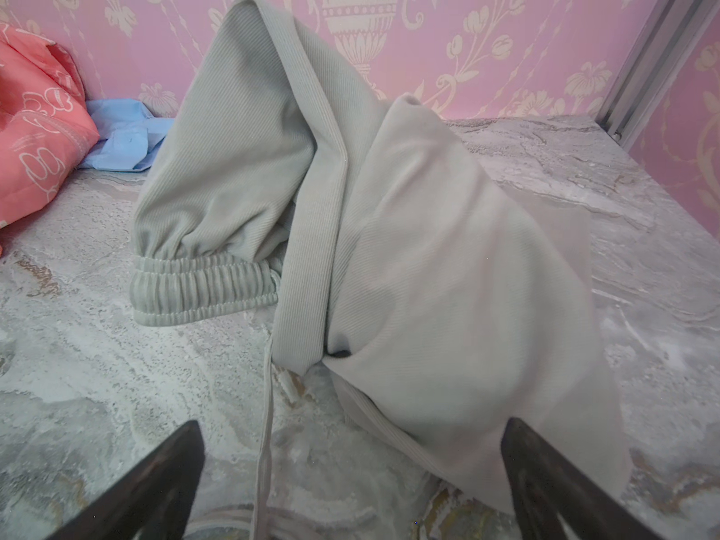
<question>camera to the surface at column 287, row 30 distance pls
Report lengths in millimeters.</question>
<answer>129 mm.</answer>
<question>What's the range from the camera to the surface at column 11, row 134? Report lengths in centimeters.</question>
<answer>27.5 cm.</answer>
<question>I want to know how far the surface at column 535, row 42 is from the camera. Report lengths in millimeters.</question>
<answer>347 mm.</answer>
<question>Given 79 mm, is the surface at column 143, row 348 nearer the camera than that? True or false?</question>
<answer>False.</answer>
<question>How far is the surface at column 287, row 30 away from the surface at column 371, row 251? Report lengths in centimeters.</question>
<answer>9.8 cm.</answer>
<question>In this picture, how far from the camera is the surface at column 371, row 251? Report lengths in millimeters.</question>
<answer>124 mm.</answer>
